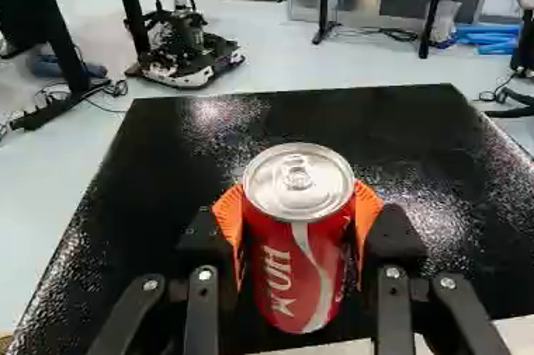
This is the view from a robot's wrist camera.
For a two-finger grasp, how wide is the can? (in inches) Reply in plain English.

About 1.8 inches across.

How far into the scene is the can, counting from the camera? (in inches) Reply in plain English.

About 6.3 inches.

